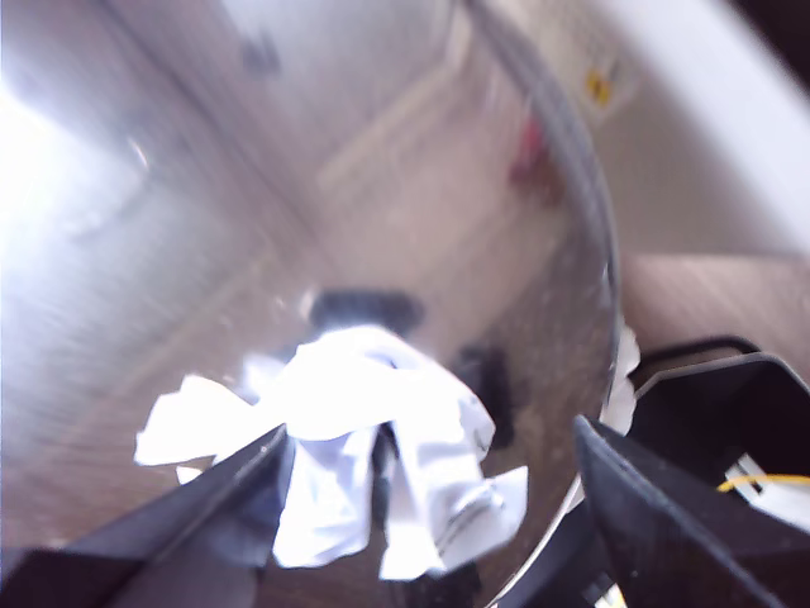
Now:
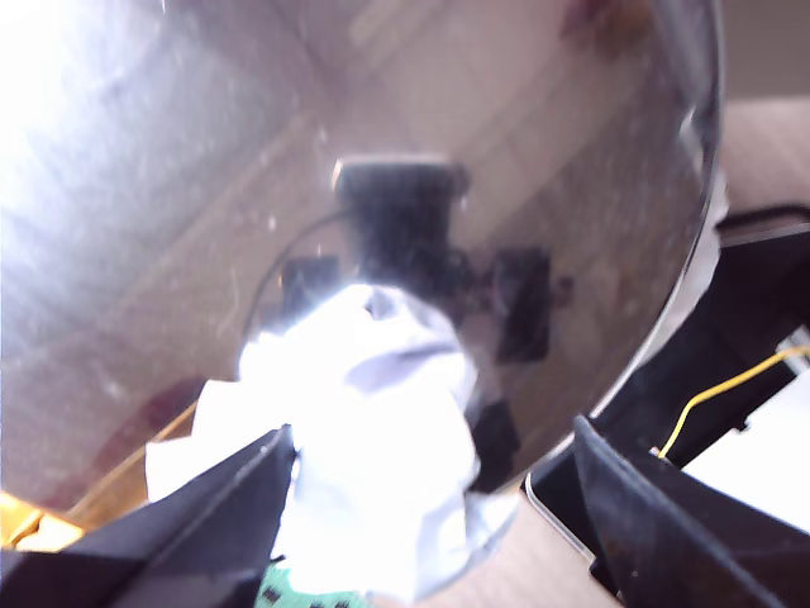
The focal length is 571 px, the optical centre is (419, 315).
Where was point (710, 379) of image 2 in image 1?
hidden
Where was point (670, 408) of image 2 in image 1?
hidden
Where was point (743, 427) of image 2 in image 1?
hidden
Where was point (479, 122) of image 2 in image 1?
[430, 258]
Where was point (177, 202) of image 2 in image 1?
[153, 324]
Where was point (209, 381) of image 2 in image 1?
hidden
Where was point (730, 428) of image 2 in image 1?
hidden
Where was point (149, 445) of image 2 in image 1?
hidden
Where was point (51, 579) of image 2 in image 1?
on the gripper
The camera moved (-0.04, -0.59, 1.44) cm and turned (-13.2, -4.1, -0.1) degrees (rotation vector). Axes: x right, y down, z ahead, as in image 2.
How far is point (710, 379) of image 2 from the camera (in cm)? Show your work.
In image 1: hidden, so can't triangulate
Depth by eye ≈ 72.9 cm
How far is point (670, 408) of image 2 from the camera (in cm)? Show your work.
In image 1: hidden, so can't triangulate
Depth by eye ≈ 73.7 cm
